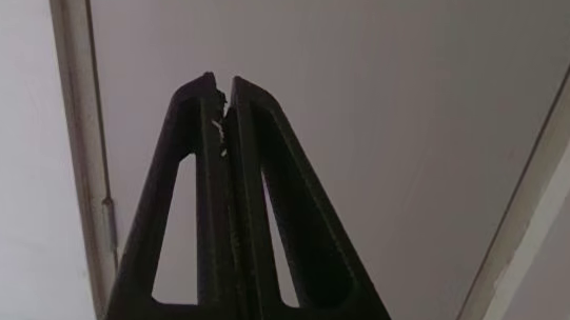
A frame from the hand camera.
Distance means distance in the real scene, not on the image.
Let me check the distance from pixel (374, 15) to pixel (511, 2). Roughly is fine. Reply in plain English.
distance from pixel (374, 15) to pixel (511, 2) is roughly 127 mm
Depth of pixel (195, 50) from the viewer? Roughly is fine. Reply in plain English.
The depth of pixel (195, 50) is 748 mm.
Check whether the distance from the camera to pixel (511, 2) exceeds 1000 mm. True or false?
false
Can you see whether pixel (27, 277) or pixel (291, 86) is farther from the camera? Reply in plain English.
Looking at pixel (27, 277) and pixel (291, 86), the one further back is pixel (27, 277).
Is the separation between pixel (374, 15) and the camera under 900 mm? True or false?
true
